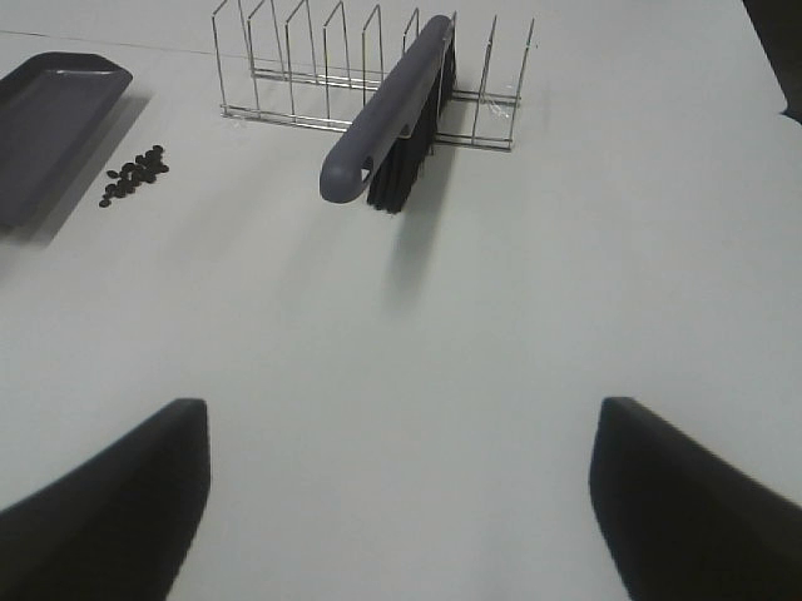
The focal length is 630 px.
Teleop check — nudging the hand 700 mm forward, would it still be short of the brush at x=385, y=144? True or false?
false
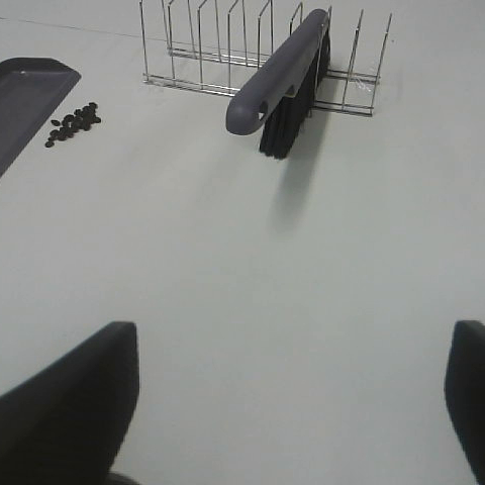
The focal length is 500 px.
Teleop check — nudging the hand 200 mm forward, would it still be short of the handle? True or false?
true
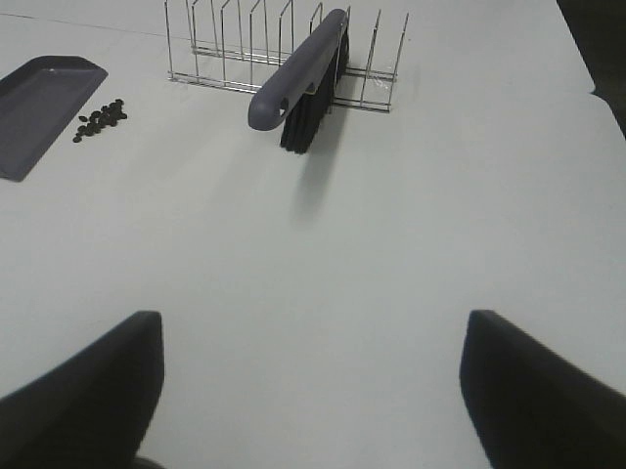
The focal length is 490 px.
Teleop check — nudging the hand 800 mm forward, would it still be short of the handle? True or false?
false
